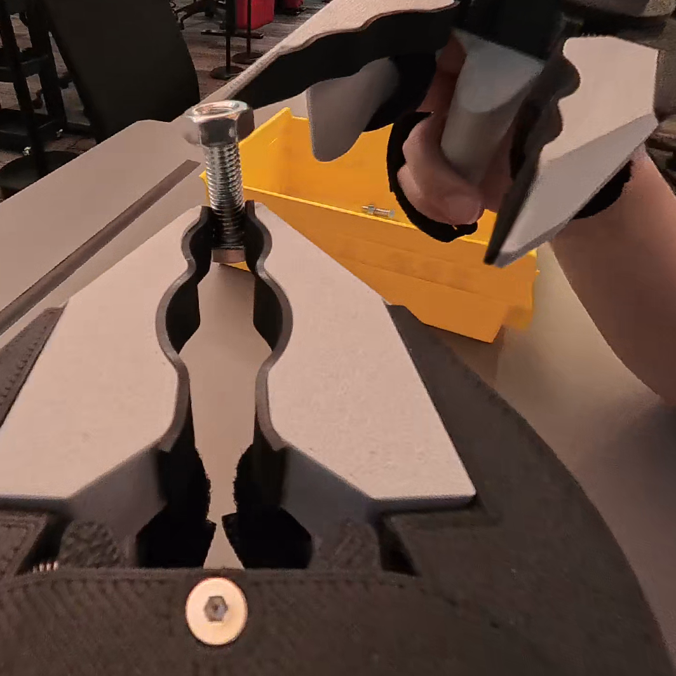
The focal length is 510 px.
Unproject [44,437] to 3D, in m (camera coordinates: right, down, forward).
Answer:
(-0.041, 0.014, 0.068)

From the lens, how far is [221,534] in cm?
32.1

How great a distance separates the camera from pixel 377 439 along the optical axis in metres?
0.077

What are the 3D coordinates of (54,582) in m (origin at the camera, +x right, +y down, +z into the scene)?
(-0.029, 0.025, 0.052)

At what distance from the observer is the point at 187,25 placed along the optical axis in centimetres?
419.8

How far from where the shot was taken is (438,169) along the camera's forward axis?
0.731ft

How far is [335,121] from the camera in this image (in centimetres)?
18.4

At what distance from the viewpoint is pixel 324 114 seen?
0.582 feet

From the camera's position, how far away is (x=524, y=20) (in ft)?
0.589

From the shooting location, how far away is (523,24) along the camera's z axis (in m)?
0.180

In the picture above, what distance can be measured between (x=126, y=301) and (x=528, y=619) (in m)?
0.073

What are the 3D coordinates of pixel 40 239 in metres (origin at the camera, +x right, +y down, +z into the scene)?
(-0.330, -0.108, 0.507)

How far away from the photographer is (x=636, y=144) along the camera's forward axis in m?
0.138
